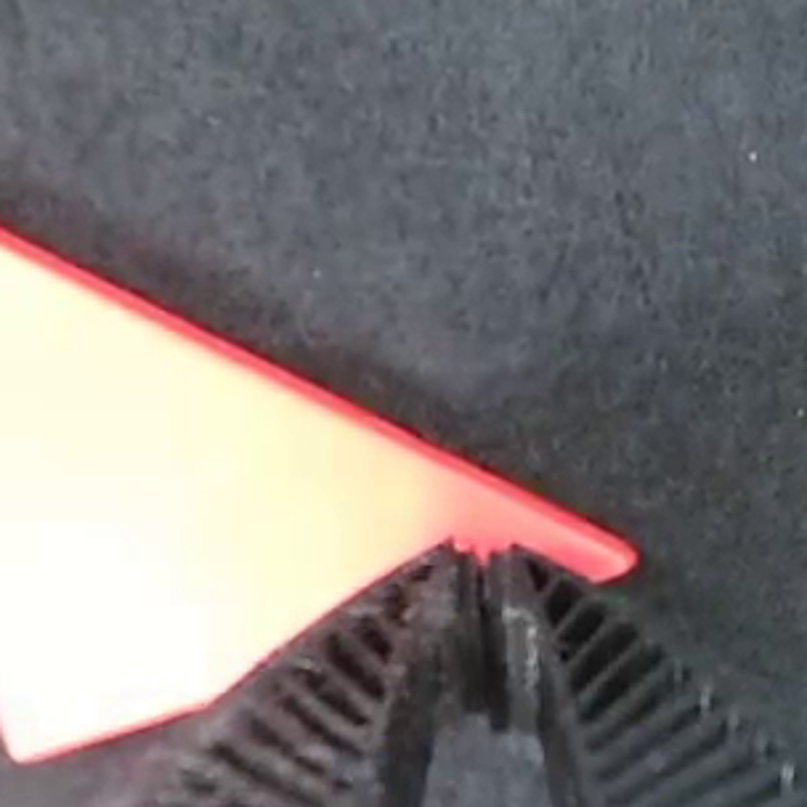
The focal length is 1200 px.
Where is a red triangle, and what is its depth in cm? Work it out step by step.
Location: (110, 492)
Edge pixels: (5, 744), (209, 336)
Size in the image = √((209 - 5)² + (744 - 336)²) = 456 px
True size ≈ 4.8 cm
Depth = focal length · true size / size in the image = 1200 · 4.8 / 456 = 12.6 cm
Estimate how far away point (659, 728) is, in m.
0.097
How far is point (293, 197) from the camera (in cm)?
12.8
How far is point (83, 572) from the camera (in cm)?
12.2
